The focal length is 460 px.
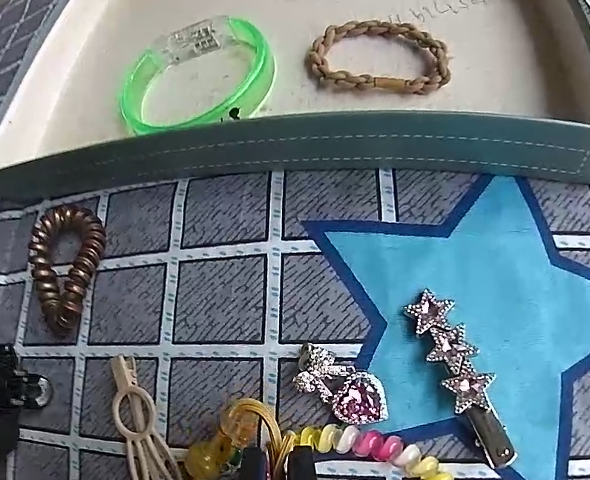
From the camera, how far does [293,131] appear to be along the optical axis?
0.157 meters

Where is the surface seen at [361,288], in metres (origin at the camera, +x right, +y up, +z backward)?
(0.023, -0.016, -0.157)

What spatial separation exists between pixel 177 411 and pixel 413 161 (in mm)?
126

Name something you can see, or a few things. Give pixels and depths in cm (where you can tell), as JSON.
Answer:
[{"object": "yellow bead bracelet", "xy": [231, 446]}, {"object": "star hair clip", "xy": [459, 372], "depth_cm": 13.0}, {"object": "teal tray", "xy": [300, 153], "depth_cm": 17.0}, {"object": "green bangle", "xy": [203, 70]}, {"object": "beige clip", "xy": [135, 426], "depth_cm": 15.3}, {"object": "pink heart brooch", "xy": [348, 394], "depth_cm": 13.8}]

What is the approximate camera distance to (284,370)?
0.151 m

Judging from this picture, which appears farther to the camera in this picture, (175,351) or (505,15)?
(505,15)

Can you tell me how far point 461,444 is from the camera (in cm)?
12.7

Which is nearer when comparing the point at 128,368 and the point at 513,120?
the point at 513,120

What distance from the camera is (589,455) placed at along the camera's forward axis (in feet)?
0.373

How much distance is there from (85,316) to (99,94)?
135mm

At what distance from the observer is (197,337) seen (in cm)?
16.4

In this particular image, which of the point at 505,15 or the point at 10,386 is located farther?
the point at 505,15

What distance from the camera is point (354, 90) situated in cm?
18.9

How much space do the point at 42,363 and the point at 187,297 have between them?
7.9 centimetres

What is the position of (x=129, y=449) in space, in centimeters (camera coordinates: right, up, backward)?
(-6.2, -7.5, -14.8)

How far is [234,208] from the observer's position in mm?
182

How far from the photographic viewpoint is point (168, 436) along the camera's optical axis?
15.1 centimetres

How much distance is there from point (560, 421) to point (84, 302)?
19.4cm
